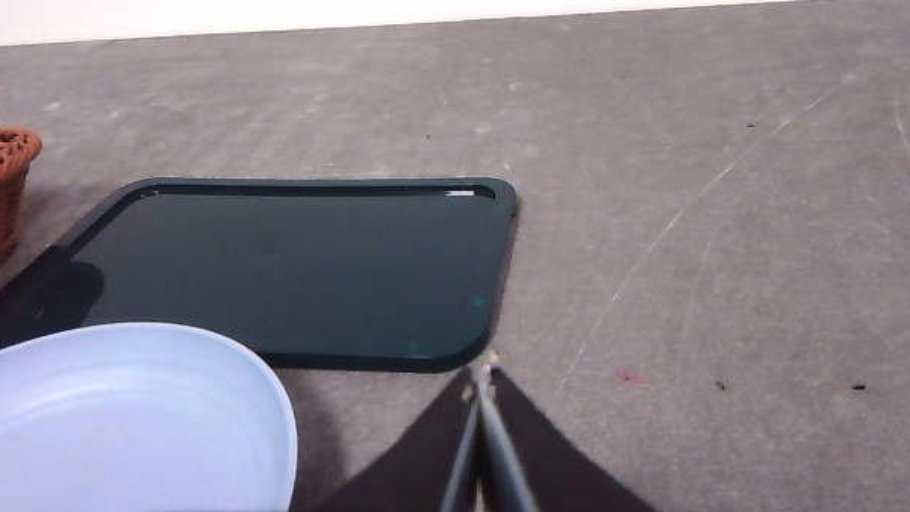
Were the plate located at (126, 421) exchanged with an item placed at the very middle of the picture, in which direction, left or right, would the item be carried? -> Left
Turning the photo upside down by spinning it 180 degrees, on which side would the plate located at (126, 421) appear, left or right? -> Right
Which border of the frame, left or right, lies furthest from the basket located at (11, 149)? -> Right
Turning the camera which way, right or left, would fail to move the basket located at (11, 149) toward the centre of the frame? -> Right
